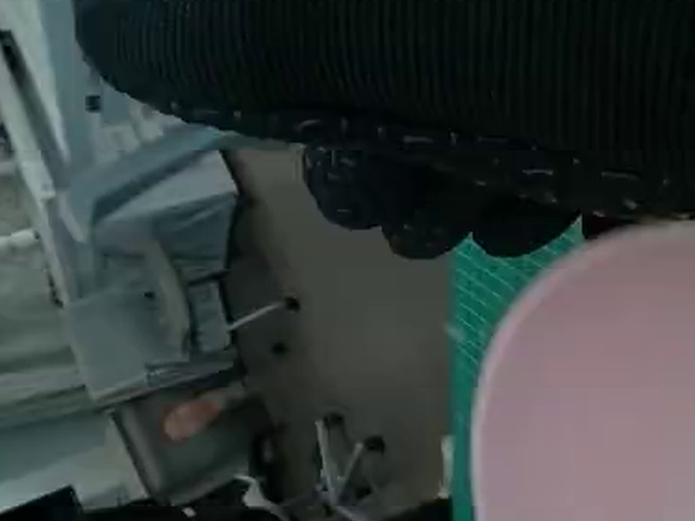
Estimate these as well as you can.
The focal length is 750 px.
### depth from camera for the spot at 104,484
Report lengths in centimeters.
roughly 382.9 centimeters

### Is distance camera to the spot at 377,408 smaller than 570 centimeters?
yes

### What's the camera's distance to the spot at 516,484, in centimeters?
roughly 20.0 centimeters

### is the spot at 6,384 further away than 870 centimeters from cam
no

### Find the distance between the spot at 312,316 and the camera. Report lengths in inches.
roughly 116.2 inches

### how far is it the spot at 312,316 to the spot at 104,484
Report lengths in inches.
roughly 65.9 inches

